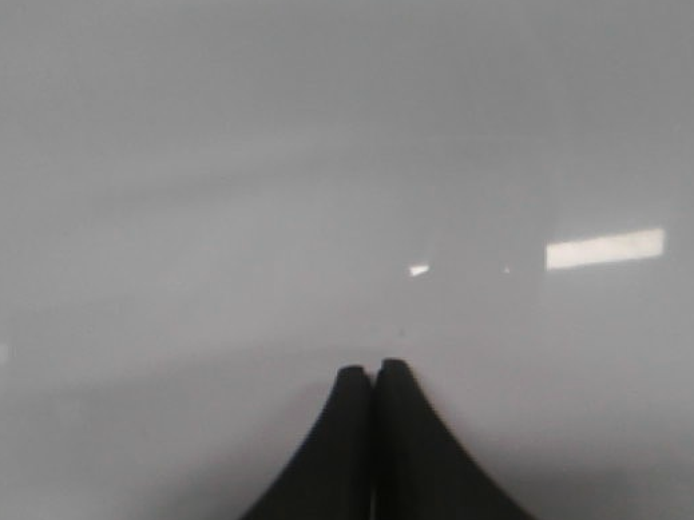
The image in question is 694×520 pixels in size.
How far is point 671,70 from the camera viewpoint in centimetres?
11.8

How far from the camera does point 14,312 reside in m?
0.148

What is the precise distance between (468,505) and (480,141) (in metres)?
0.076

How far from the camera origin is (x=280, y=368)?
0.137 m

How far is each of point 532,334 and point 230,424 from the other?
6.5 cm

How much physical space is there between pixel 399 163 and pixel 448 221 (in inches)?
0.61

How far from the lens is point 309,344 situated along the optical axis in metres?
0.135

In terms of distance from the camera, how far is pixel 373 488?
0.094 metres

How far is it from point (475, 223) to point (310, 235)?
0.033 metres

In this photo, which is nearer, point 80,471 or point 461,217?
point 461,217

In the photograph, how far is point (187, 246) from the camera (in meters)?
0.139

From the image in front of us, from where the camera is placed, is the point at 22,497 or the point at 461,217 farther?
the point at 22,497

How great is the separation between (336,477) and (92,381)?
85mm

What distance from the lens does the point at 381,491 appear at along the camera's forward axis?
0.099m

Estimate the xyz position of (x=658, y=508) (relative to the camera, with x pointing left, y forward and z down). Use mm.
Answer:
(-59, 123, 47)

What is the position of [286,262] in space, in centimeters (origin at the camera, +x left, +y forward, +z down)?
(1.2, 13.5, 0.1)

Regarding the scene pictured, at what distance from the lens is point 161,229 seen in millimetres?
140

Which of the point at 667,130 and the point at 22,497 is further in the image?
the point at 22,497

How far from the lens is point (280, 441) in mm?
138

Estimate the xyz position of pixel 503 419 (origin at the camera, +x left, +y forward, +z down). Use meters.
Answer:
(-0.031, 0.128, 0.031)

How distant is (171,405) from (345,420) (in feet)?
0.202
